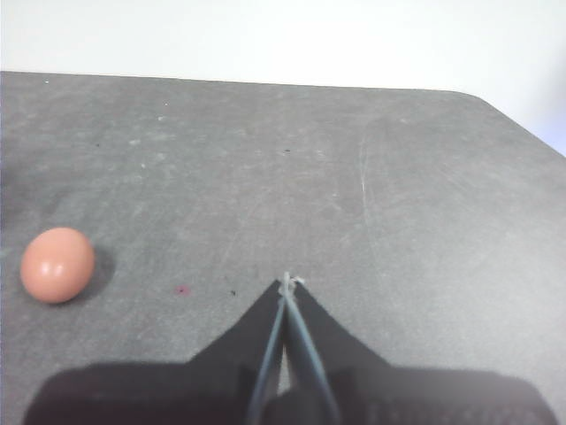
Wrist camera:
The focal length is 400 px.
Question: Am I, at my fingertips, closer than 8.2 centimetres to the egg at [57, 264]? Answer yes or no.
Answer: No.

